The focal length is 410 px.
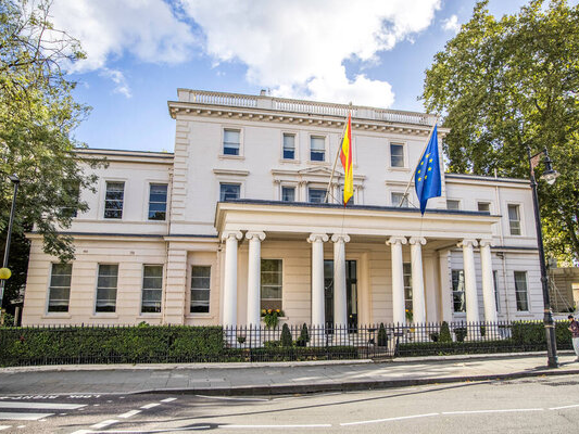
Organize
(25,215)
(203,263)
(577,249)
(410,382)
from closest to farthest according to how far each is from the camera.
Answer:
(410,382) < (25,215) < (203,263) < (577,249)

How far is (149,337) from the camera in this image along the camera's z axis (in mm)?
14783

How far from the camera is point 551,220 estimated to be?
31.5 m

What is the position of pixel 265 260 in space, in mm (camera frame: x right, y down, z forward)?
(-1272, 2357, 22284)

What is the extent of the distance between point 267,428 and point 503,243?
969 inches

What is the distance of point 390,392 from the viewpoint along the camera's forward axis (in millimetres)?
10807

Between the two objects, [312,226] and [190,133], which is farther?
[190,133]

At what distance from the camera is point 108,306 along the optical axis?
869 inches

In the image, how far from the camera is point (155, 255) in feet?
74.1

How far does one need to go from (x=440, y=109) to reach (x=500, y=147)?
6.02 metres

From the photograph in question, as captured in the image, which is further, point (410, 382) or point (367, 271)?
point (367, 271)

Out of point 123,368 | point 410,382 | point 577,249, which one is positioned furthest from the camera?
point 577,249

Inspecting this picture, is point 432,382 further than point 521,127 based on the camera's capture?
No

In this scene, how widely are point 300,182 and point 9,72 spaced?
45.8 feet

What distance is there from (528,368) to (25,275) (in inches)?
1078

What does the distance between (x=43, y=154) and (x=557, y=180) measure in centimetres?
3001

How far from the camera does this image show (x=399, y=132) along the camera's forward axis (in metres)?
25.2

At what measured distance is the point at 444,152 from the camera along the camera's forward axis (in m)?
35.8

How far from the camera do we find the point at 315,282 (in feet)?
58.4

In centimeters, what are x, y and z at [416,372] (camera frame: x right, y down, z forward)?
(402, 492, 1296)

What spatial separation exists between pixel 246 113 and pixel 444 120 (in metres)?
19.2

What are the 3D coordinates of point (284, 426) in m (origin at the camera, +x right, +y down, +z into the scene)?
(-0.09, 3.52, 6.95)

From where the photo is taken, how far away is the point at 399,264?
1904 centimetres
